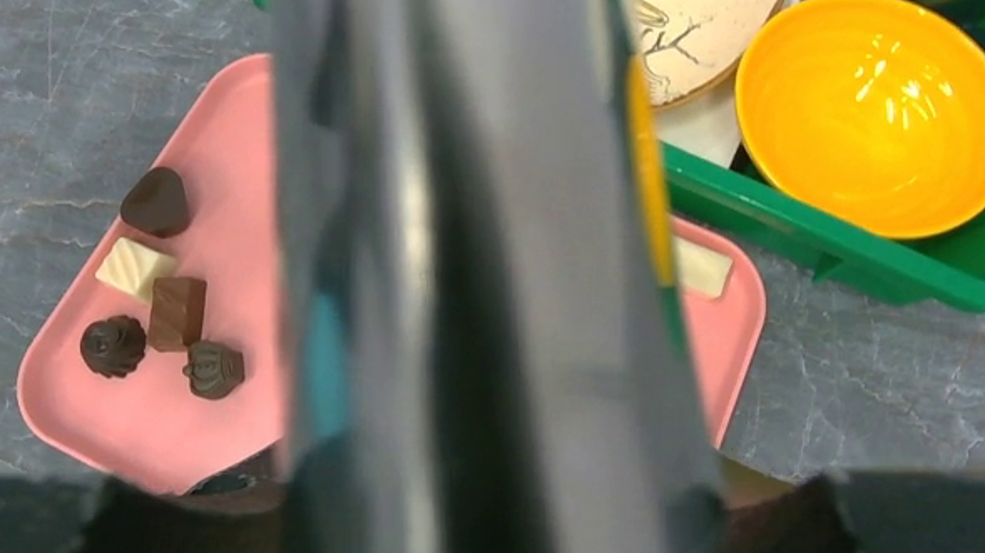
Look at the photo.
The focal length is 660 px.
The Euclidean distance from the gripper fingertips to the pink plastic tray at x=139, y=428 is 23.1 centimetres.
In the photo, the white square chocolate at x=131, y=266 is found to the left of the gripper.
In the gripper's forward direction, the gap from the tips to the white square chocolate at x=131, y=266 measures 12.1 centimetres.
